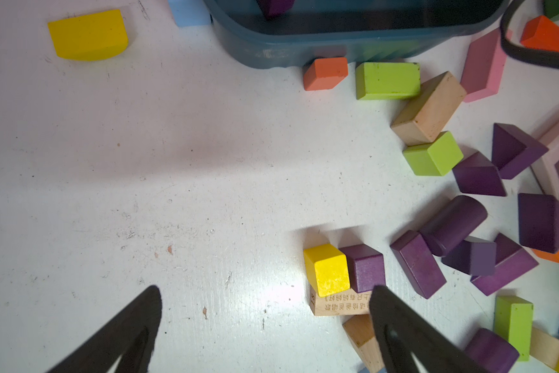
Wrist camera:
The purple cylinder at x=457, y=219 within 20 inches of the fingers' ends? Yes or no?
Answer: yes
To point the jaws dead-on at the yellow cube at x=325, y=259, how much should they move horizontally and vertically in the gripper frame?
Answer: 2.0 inches to the right / 2.1 inches down
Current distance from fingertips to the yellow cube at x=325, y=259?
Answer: 4.0 inches
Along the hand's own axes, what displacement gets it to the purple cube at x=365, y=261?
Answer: 3.5 inches to the right / 2.3 inches down / 3.0 inches forward
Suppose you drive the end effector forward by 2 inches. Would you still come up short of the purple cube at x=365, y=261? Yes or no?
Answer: yes
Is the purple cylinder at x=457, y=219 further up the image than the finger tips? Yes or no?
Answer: yes
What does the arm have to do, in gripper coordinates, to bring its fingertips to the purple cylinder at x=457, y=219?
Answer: 7.3 inches to the right / 1.6 inches down / 4.1 inches forward
